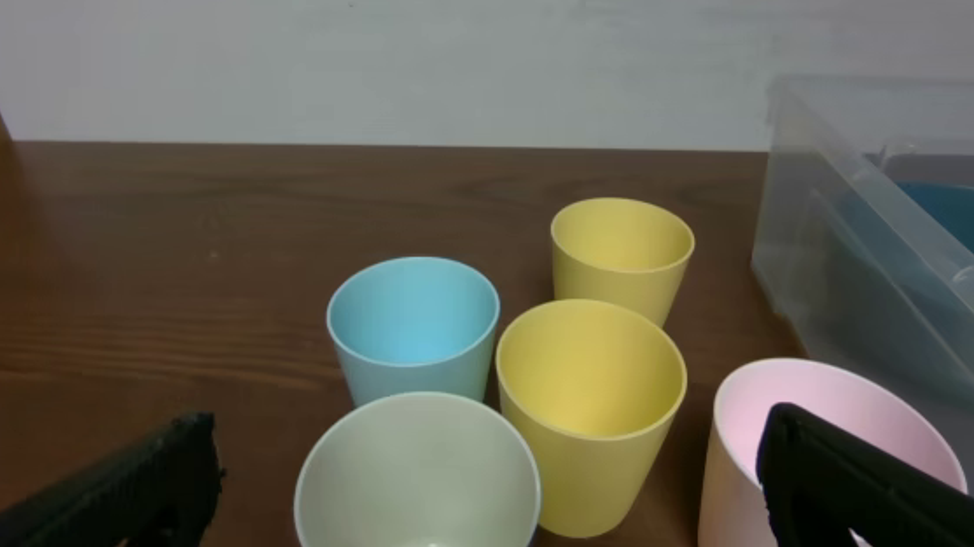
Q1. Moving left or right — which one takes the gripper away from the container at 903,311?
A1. left

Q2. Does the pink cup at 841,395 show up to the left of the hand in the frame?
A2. Nope.

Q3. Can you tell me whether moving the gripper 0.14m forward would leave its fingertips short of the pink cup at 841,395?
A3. Nope.

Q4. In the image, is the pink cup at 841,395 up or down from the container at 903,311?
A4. down

